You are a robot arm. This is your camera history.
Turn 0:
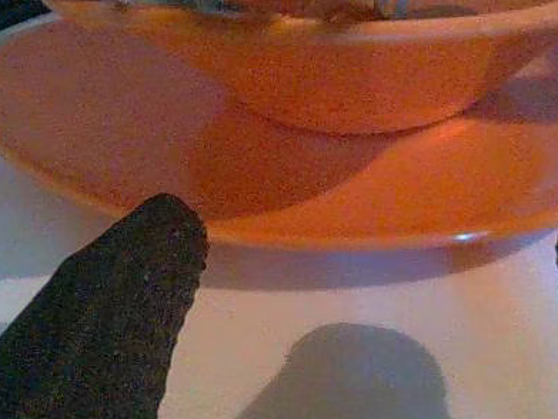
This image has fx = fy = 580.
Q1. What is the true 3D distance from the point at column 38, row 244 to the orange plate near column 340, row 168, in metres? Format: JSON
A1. {"result_m": 0.084}

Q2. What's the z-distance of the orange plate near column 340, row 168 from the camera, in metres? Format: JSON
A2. {"result_m": 0.161}

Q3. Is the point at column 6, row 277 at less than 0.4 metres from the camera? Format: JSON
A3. {"result": true}

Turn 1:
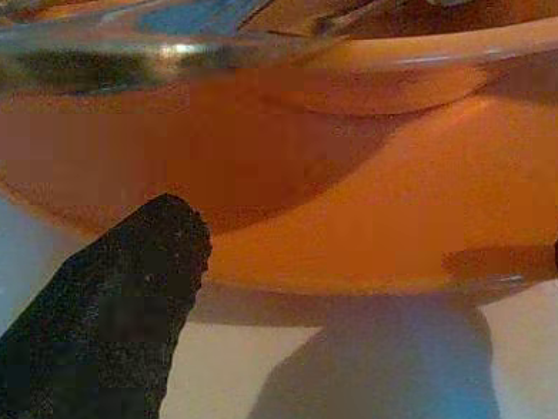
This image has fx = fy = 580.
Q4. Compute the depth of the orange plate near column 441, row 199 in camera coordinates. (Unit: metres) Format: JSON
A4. {"result_m": 0.126}

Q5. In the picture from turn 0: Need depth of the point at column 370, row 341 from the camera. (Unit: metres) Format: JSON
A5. {"result_m": 0.125}

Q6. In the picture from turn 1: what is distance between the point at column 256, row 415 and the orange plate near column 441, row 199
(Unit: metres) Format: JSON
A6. {"result_m": 0.060}

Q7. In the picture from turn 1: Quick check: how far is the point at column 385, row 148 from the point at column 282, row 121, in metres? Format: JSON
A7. {"result_m": 0.028}

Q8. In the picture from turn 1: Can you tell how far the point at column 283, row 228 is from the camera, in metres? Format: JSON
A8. {"result_m": 0.127}

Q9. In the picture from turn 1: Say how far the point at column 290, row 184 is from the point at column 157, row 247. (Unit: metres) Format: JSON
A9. {"result_m": 0.053}

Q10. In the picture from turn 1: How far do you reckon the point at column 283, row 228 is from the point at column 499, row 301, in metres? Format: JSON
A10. {"result_m": 0.048}

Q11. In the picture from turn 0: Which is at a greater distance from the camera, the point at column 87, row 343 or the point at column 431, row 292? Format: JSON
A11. {"result": "point at column 431, row 292"}

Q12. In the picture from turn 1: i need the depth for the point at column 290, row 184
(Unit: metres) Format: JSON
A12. {"result_m": 0.135}

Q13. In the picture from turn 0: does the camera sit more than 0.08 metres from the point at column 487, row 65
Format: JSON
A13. {"result": true}

